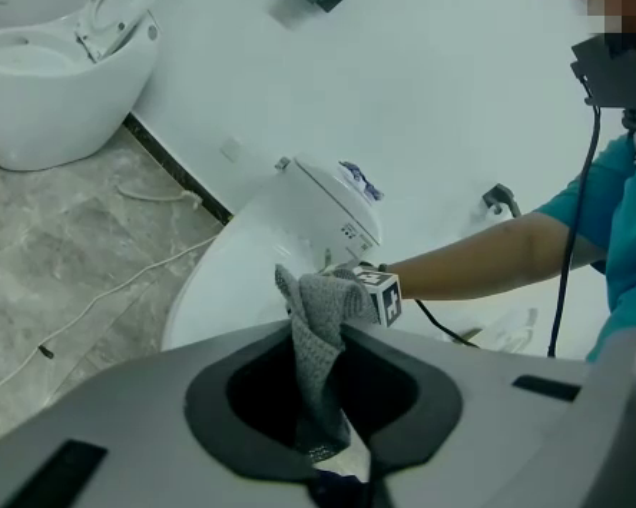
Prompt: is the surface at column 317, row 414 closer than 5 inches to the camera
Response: yes

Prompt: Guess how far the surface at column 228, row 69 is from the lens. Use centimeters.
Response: 62.3 centimeters

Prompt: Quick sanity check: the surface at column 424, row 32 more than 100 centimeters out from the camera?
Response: no

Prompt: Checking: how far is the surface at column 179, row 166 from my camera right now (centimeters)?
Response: 88.6 centimeters

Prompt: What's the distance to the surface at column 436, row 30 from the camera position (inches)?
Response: 18.0 inches

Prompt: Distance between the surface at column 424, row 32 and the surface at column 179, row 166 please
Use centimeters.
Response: 120.2 centimeters

